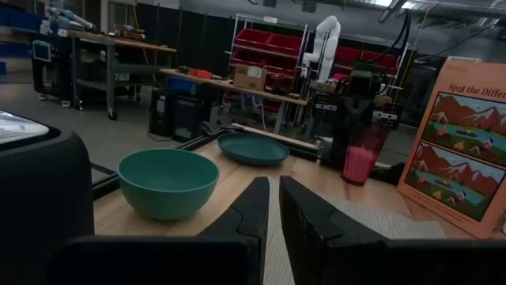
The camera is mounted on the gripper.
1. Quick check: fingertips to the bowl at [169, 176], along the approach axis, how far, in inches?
11.7 inches
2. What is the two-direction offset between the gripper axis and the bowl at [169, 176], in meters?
left: 0.158 meters, down: 0.147 meters
